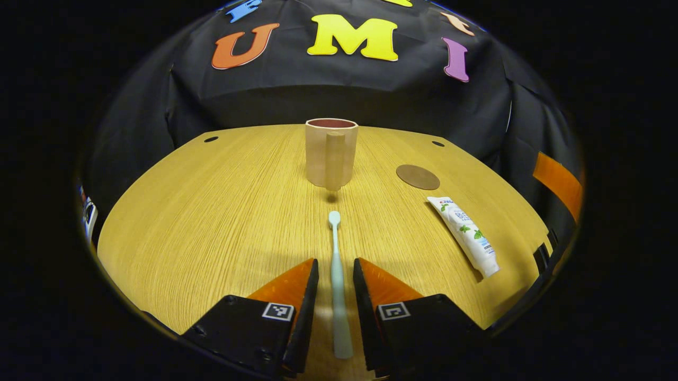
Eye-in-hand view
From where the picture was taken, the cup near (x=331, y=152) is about 18.1 centimetres away.
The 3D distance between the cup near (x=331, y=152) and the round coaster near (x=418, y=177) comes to 19.4 centimetres.
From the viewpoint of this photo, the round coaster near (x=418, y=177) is 29.0 centimetres away.
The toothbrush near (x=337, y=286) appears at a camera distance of 12.7 centimetres.
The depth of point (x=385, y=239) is 17.7 centimetres.
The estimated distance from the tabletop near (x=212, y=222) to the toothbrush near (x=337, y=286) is 17.3 centimetres.
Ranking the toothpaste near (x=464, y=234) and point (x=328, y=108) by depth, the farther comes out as point (x=328, y=108).
